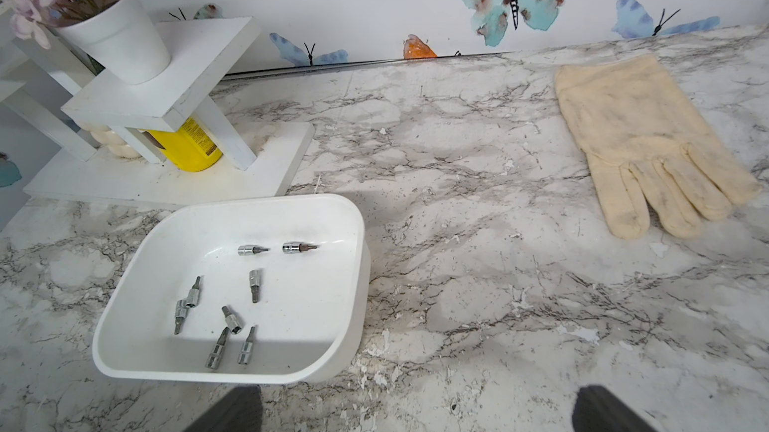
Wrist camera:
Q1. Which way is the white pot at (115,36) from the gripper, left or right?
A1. left

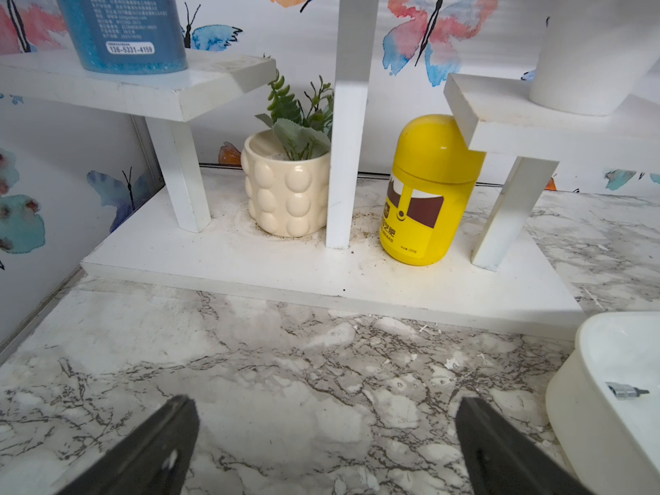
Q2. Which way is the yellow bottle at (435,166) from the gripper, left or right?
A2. right

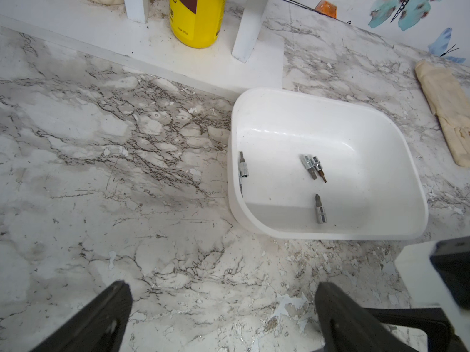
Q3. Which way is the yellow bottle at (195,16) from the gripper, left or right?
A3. left

